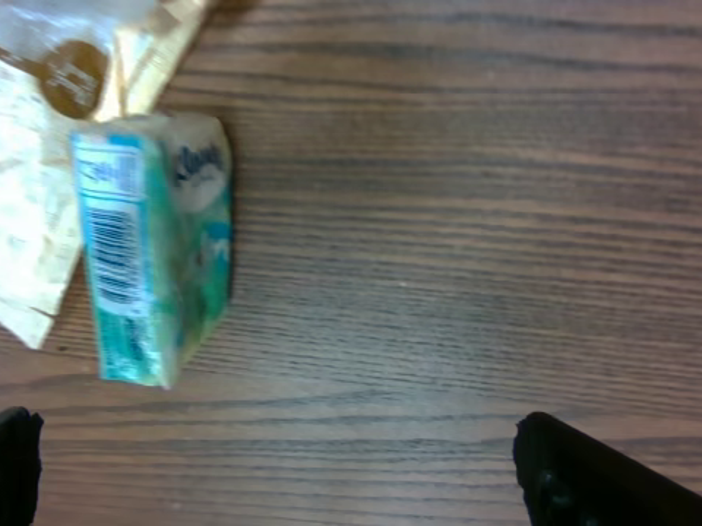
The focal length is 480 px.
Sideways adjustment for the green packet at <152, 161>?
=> 0.033 m left.
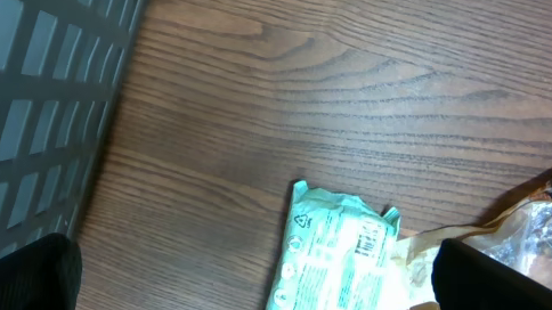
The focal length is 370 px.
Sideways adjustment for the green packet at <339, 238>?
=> 0.062 m right.
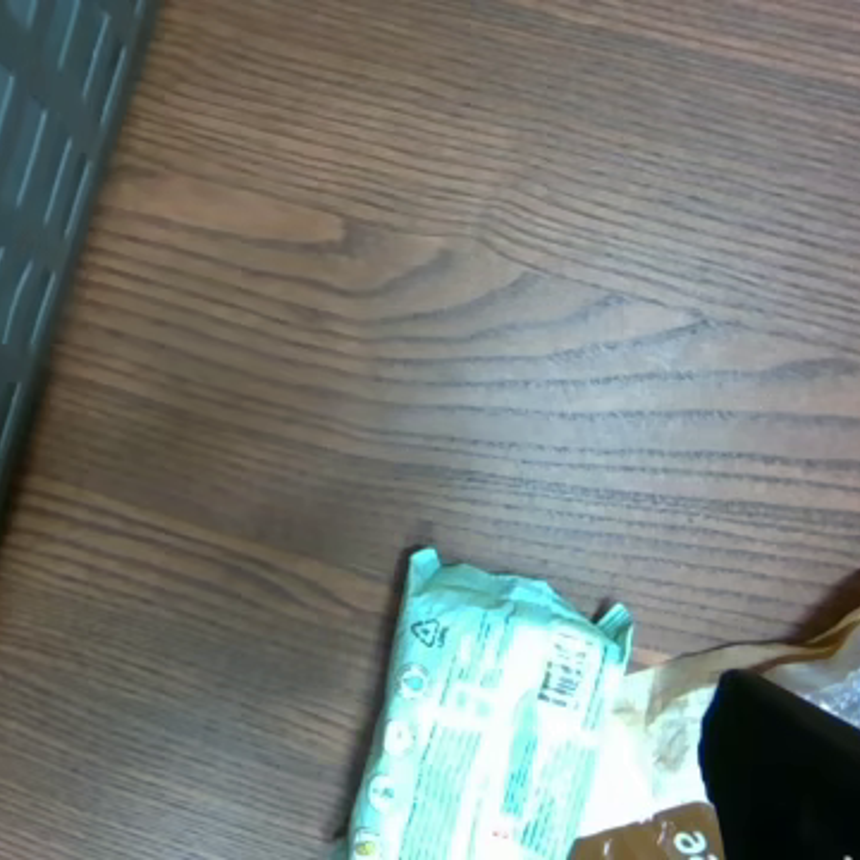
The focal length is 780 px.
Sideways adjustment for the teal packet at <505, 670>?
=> 0.062 m right.
